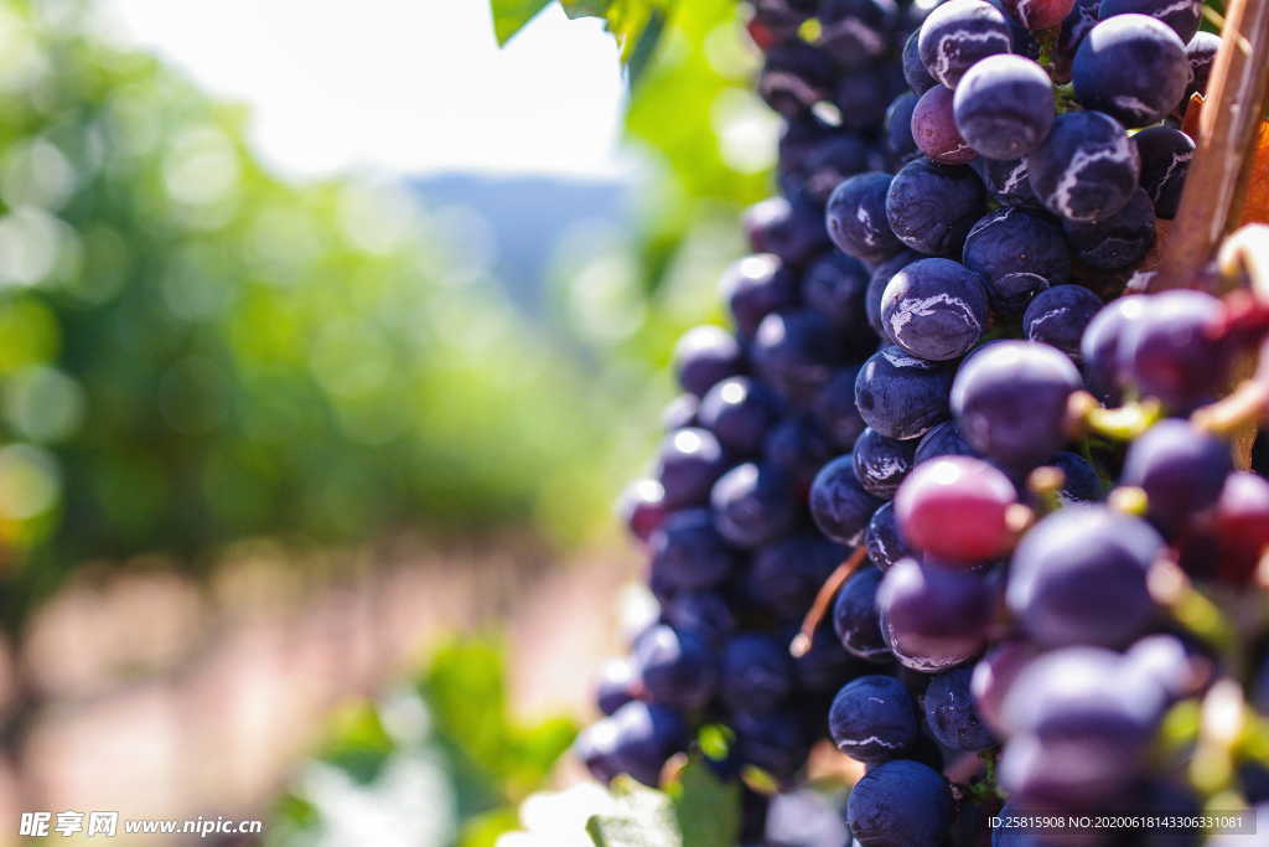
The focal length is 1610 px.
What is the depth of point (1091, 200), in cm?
17.3
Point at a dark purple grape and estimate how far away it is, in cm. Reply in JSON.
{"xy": [1077, 729], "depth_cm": 13.2}
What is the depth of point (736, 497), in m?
0.237
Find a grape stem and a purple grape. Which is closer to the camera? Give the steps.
Grape stem: at (825, 602), depth ≈ 20.9 cm
Purple grape: at (1080, 568), depth ≈ 13.7 cm
Depths: 13.7 < 20.9
Answer: purple grape
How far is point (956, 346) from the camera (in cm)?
18.1
